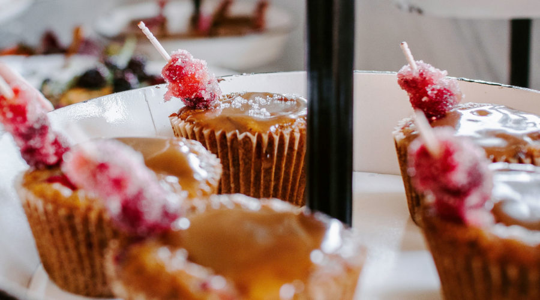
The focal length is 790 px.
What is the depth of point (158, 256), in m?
0.236
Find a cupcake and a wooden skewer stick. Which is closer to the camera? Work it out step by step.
Cupcake: at (89, 218), depth ~ 28.1 cm
Wooden skewer stick: at (427, 134), depth ~ 24.2 cm
Comparison: 24.2 < 28.1
Answer: wooden skewer stick
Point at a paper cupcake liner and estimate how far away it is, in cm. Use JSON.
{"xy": [255, 161], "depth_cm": 36.3}
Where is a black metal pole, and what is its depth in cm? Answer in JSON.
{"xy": [519, 51], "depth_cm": 57.3}
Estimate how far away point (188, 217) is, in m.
0.256
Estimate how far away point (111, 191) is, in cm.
23.2
